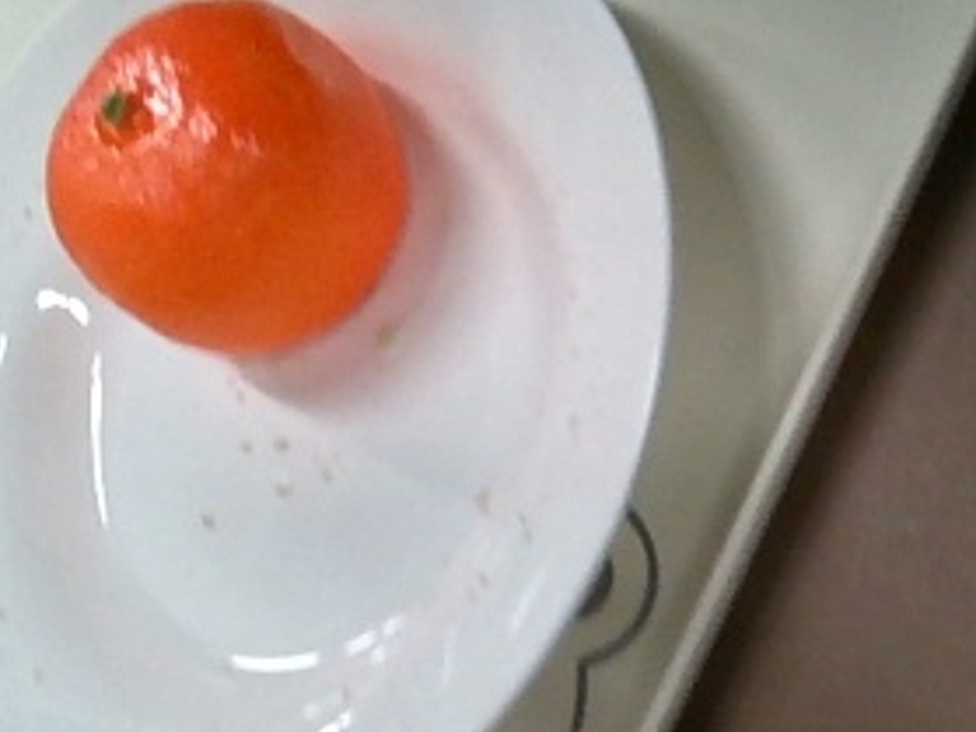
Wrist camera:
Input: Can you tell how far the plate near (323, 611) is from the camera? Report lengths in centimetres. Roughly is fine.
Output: About 29 cm
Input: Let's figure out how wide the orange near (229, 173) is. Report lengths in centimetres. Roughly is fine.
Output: About 7 cm
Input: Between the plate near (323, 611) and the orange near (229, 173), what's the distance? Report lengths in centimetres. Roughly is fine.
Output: About 9 cm
